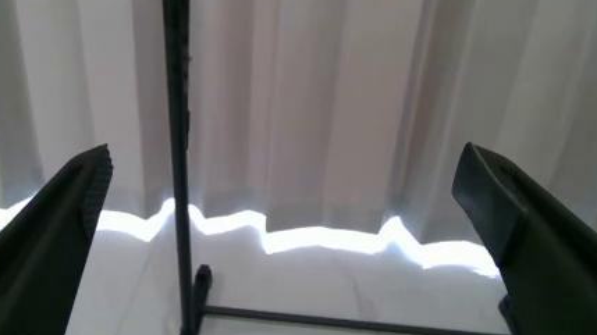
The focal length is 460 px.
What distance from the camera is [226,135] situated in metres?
1.156

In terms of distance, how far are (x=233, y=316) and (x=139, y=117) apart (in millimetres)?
524

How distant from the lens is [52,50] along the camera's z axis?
3.314 ft

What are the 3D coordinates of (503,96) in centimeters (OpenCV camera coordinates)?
(46.8, -16.4, 110.4)

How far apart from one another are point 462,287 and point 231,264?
56.7 cm

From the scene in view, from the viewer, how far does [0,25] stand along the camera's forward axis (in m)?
0.986

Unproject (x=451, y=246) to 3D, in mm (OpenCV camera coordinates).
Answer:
(404, 213, 1260)

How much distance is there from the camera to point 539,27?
1.029 meters

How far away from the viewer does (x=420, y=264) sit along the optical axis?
1.202 meters

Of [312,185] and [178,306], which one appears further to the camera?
[312,185]

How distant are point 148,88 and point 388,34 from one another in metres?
0.574

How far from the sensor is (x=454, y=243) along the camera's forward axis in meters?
1.265

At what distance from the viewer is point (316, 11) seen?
1.017 m

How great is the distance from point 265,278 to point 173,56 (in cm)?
67.7

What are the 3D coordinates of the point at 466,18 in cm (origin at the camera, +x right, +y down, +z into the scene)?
(35.8, -32.1, 101.9)

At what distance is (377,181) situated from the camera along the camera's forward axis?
1.207 metres

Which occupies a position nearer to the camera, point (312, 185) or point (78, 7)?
point (78, 7)

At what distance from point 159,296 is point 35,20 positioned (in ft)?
2.291

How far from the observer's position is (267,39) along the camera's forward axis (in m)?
1.053

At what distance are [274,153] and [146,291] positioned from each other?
452 mm
